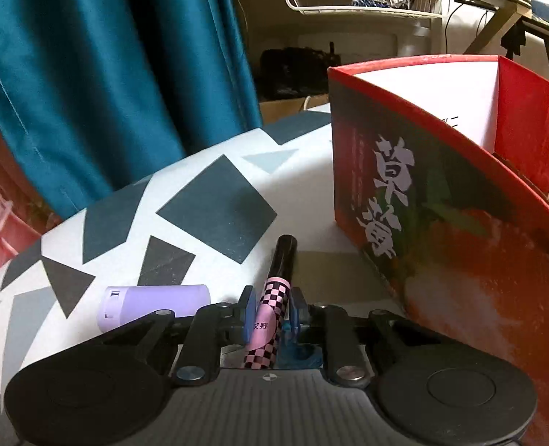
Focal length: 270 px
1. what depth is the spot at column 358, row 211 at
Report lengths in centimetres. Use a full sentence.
Looking through the camera, the spot at column 358, row 211 is about 17.4 cm away.
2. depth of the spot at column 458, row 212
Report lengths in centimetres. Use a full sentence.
Relative to the camera, the spot at column 458, row 212 sits at a depth of 8.6 cm.
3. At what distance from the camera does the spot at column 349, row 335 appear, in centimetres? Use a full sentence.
The distance between the lens and the spot at column 349, row 335 is 7.8 cm.
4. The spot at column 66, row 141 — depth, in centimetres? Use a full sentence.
The depth of the spot at column 66, row 141 is 25.6 cm.
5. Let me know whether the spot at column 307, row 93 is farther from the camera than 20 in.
Yes
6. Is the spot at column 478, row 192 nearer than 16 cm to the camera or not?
Yes
